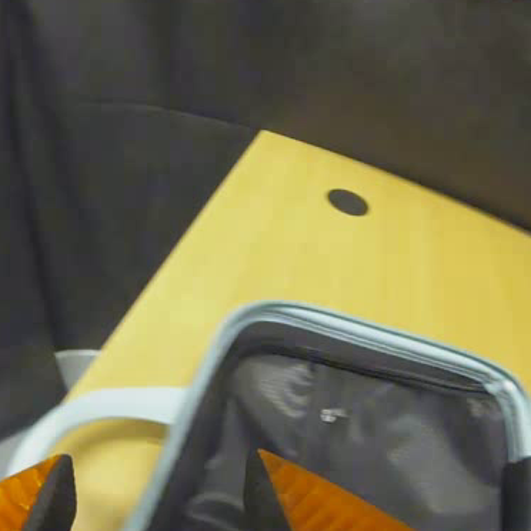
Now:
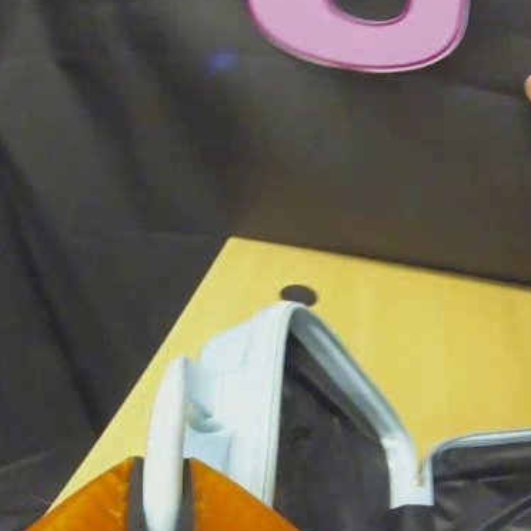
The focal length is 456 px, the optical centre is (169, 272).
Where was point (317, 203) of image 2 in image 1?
[377, 106]
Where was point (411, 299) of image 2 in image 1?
[455, 239]
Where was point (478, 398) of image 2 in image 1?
[529, 360]
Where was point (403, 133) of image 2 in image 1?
[489, 50]
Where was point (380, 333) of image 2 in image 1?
[426, 266]
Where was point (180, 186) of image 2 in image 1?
[219, 60]
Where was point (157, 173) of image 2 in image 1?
[196, 41]
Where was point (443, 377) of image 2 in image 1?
[494, 328]
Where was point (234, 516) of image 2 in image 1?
on the gripper
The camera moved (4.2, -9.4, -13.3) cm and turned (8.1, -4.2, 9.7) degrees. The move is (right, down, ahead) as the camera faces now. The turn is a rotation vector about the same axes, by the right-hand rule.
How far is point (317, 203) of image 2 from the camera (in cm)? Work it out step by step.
In image 1: (377, 106)
Lens distortion: too large to triangulate
Estimated depth ≈ 64.8 cm
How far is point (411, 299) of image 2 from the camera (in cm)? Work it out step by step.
In image 1: (455, 239)
Lens distortion: too large to triangulate
Estimated depth ≈ 65.3 cm
